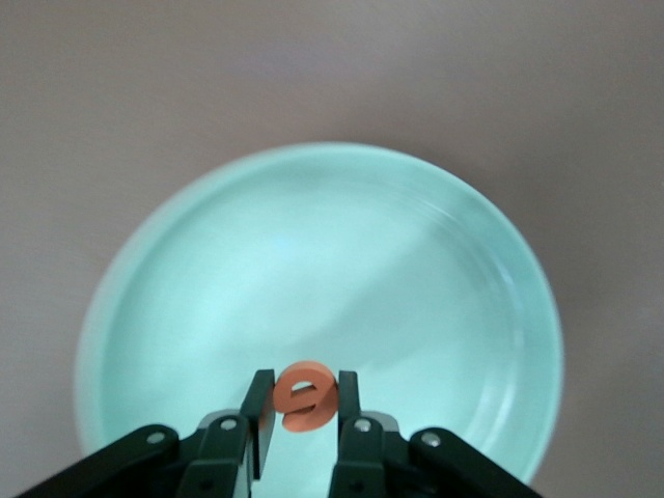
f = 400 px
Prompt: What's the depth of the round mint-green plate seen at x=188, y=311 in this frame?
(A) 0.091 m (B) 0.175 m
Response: B

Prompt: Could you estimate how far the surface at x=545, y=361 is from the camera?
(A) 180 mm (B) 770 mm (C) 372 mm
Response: A

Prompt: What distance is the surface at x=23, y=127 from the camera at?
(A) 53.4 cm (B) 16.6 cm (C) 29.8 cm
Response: B

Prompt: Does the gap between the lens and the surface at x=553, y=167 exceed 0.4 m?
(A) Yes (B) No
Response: B

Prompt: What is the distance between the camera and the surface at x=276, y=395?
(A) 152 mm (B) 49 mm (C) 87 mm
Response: A

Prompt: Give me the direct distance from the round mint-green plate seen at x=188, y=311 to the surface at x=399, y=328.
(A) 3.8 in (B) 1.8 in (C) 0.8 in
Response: A

